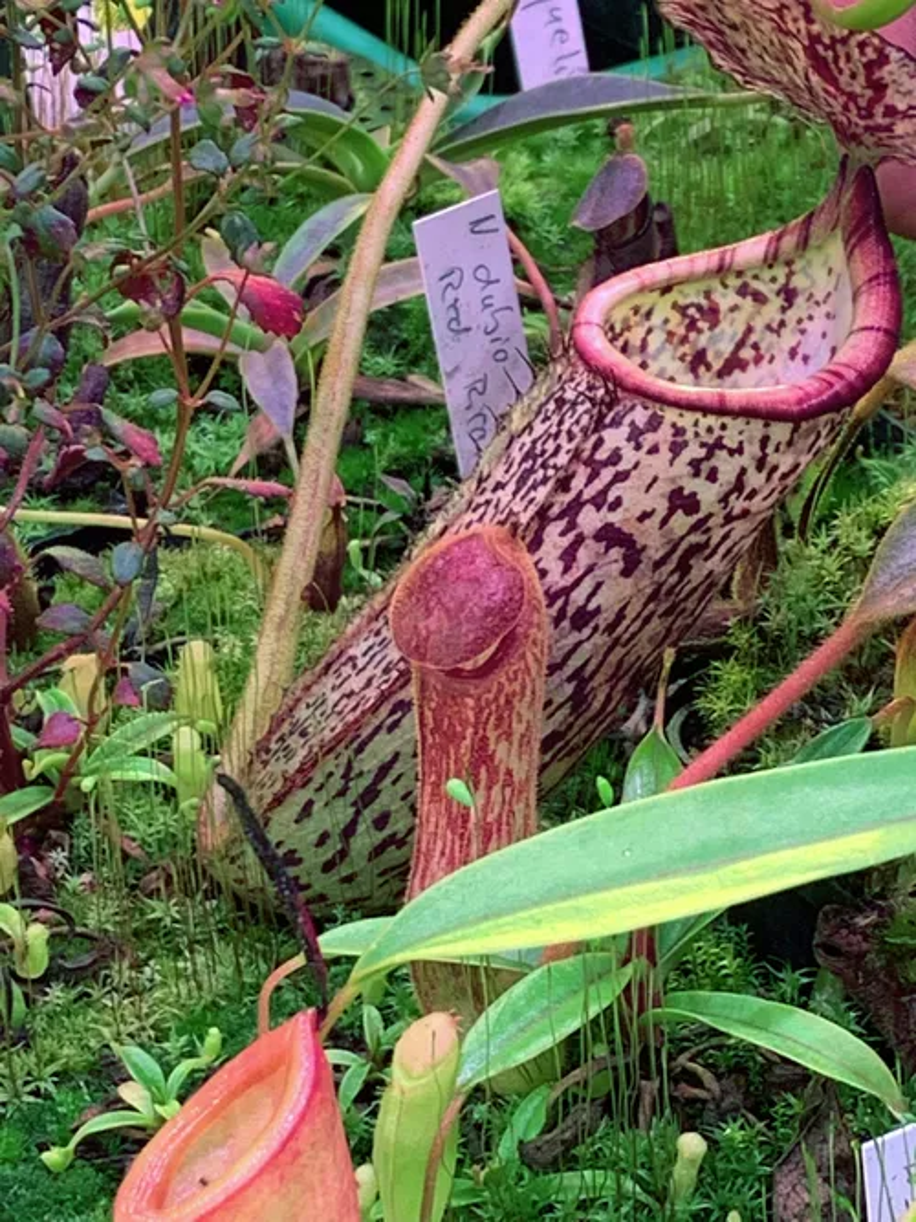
The true width of the plastic label tag near x=473, y=319 is 0.021 metres.
